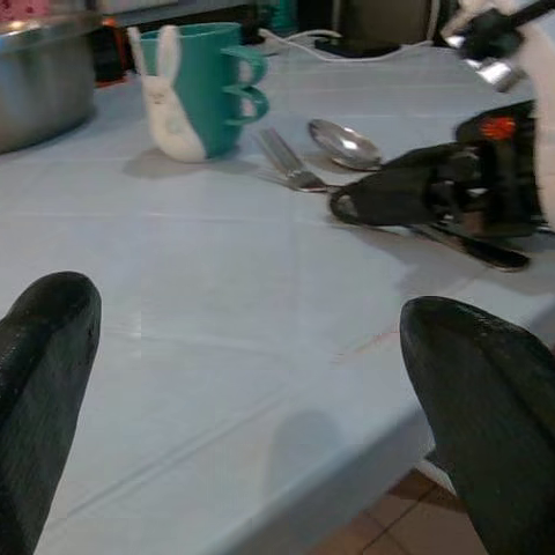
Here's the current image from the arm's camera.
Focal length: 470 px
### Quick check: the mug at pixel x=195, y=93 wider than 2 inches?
yep

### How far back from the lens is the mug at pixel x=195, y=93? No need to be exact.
13 inches

